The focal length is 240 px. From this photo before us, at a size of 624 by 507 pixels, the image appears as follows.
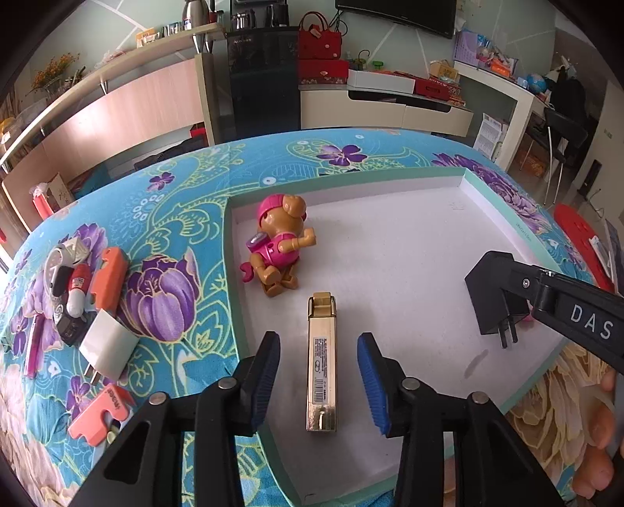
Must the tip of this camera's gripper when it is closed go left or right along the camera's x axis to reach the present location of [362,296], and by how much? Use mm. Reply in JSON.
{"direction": "right", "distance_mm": 32}

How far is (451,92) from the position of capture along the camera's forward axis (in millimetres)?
1159

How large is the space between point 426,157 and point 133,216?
405mm

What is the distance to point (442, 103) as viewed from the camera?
43.96 inches

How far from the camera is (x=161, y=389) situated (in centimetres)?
12.2

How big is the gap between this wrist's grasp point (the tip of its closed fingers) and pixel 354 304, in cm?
4.5

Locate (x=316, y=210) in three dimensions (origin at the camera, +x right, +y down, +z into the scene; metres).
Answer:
(0.000, -0.061, 0.219)

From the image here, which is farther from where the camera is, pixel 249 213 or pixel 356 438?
pixel 249 213

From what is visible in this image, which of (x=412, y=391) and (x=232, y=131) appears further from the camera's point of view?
(x=232, y=131)

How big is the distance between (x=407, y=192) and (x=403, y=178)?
1.8 centimetres

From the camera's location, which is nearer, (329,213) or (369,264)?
(369,264)

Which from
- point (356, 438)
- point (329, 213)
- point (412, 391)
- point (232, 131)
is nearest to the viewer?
point (412, 391)

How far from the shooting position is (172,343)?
145 mm

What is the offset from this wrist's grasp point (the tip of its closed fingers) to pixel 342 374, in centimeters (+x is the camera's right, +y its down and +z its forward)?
(1.6, 2.5, 0.4)

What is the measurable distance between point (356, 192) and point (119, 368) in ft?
0.857

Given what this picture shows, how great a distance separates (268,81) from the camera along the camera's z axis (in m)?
0.822

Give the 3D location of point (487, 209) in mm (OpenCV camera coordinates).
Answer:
(209, -80, 230)

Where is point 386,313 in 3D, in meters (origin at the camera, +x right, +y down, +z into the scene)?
(0.048, 0.027, 0.159)

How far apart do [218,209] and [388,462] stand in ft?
0.841

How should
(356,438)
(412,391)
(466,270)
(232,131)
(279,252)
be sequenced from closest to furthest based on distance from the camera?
(412,391)
(356,438)
(279,252)
(466,270)
(232,131)

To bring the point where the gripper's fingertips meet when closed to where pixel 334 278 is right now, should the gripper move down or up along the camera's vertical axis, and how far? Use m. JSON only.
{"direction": "up", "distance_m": 0.032}

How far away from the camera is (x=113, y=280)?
0.155 m

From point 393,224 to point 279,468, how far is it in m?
0.208

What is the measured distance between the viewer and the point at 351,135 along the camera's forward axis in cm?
32.2

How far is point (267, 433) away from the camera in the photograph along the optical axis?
0.106m

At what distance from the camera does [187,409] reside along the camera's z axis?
6.4 cm

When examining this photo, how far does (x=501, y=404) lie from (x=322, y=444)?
128 millimetres
